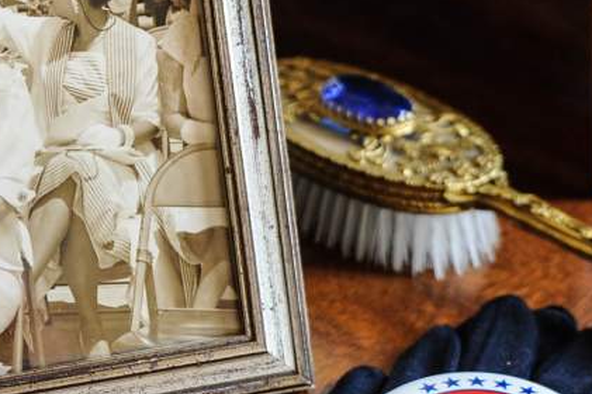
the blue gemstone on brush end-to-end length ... 3.1 cm.
